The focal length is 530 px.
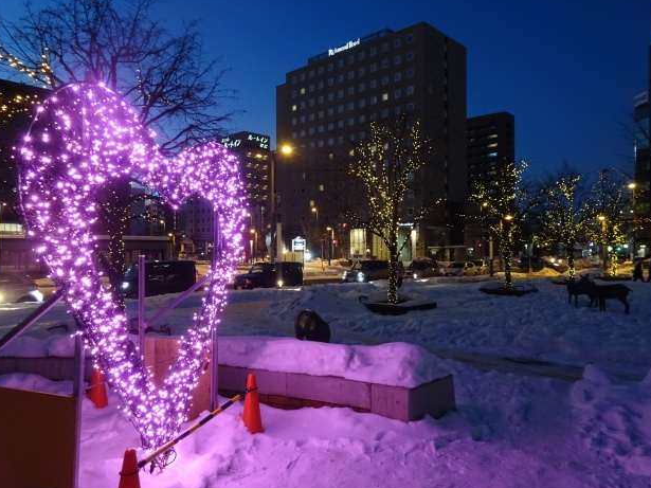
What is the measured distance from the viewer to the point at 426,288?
76.2 feet

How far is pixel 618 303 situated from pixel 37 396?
56.3ft

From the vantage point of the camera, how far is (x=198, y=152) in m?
5.71

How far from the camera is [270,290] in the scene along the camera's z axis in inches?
935

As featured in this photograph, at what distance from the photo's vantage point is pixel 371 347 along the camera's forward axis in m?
6.63

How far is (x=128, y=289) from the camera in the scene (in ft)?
73.5

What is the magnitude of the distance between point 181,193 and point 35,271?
111ft

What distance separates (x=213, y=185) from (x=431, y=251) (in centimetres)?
6734

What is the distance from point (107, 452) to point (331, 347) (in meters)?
2.62

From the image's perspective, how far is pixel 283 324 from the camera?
15.0 metres

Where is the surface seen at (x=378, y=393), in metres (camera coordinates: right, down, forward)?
(0.58, 1.63, 5.83)

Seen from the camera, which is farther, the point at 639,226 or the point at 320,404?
the point at 639,226

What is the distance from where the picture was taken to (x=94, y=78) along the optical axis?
507 inches

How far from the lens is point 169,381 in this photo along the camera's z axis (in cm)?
520

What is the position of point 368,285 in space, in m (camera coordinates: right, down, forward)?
(2.09, 1.98, 25.66)

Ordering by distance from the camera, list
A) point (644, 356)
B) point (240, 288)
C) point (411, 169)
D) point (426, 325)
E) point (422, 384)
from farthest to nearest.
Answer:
1. point (240, 288)
2. point (411, 169)
3. point (426, 325)
4. point (644, 356)
5. point (422, 384)

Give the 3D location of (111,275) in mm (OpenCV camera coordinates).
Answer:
(-4336, 644, 10855)

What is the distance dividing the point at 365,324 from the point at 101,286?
32.1ft

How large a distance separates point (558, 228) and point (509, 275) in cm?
1050

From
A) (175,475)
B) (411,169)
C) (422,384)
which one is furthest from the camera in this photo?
(411,169)

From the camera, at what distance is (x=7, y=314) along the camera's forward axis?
597 inches

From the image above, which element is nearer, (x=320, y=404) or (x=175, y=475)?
(x=175, y=475)

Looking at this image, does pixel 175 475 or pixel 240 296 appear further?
pixel 240 296
